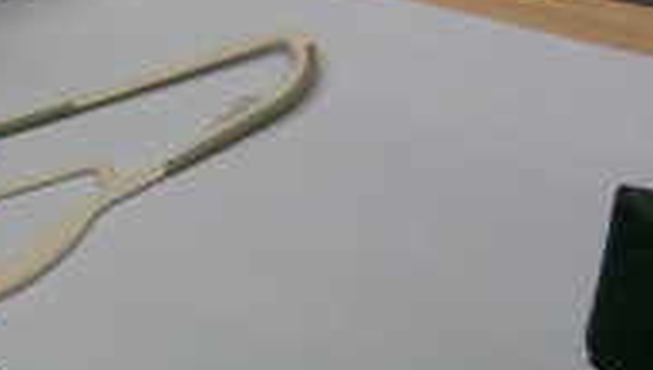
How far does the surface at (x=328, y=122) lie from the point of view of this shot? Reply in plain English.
The distance between the lens and the surface at (x=328, y=122) is 36.5 cm.
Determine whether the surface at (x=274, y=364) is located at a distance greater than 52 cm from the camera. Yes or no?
No
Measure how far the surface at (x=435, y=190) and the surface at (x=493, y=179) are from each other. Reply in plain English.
The direct distance between the surface at (x=435, y=190) and the surface at (x=493, y=179) works out to 2.5 cm.
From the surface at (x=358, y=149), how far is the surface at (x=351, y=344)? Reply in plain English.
The estimated distance from the surface at (x=351, y=344) to the surface at (x=358, y=149) is 11.2 cm.
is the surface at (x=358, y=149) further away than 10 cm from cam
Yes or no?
Yes
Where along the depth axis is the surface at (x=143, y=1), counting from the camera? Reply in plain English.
The surface at (x=143, y=1) is at a depth of 47.3 cm.
